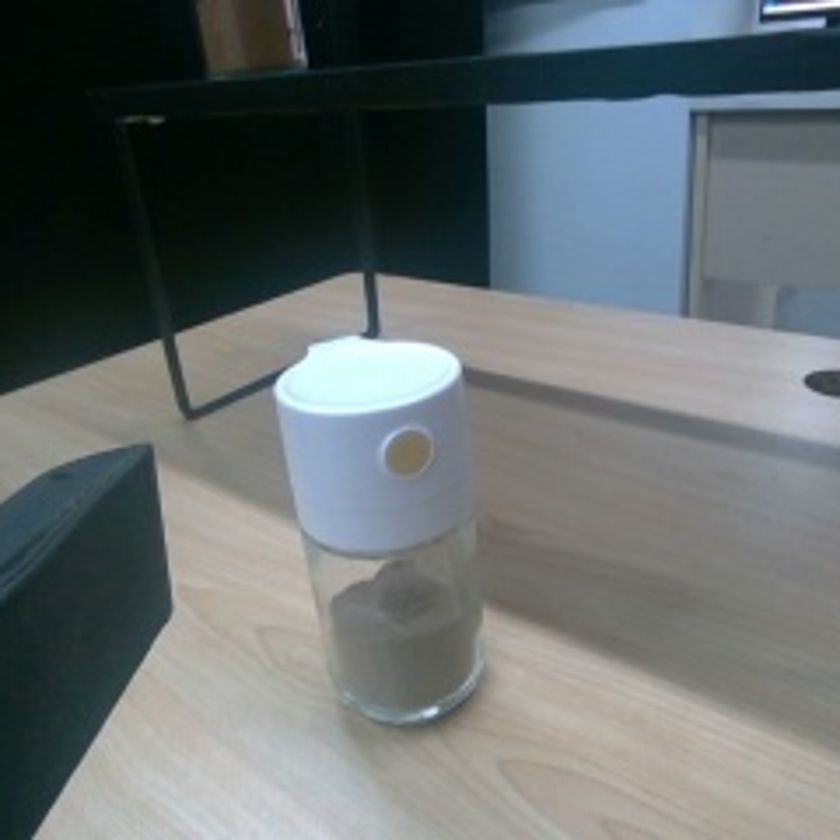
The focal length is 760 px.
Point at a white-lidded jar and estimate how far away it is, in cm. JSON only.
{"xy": [372, 411], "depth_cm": 28.3}
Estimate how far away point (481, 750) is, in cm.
33.9
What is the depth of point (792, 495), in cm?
50.4
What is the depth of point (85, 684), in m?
0.074
